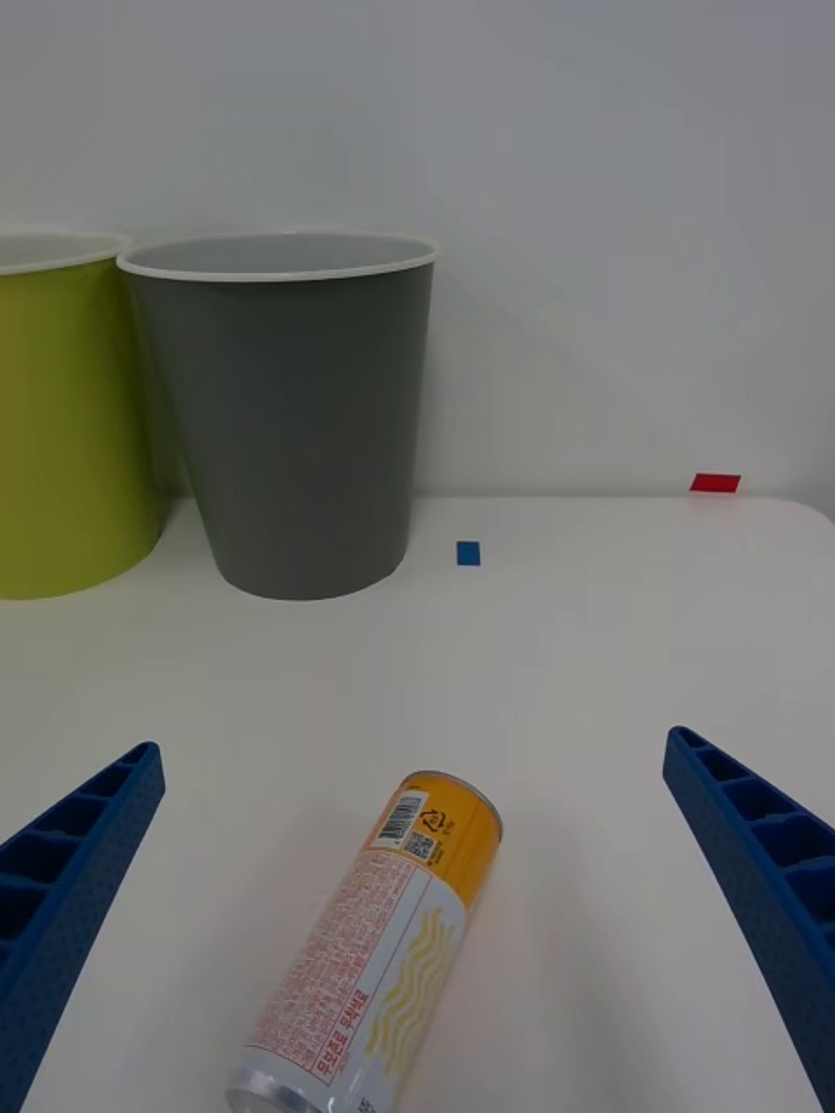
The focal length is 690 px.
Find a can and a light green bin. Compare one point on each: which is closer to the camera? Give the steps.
Can: pixel (352, 1014), depth ≈ 22.1 cm
Light green bin: pixel (77, 484), depth ≈ 47.5 cm
Compare the depths: 22.1 < 47.5
Answer: can
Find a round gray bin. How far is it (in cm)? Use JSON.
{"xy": [294, 395], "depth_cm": 41.0}
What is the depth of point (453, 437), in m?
0.628
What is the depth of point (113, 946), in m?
0.288
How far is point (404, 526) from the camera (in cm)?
54.1
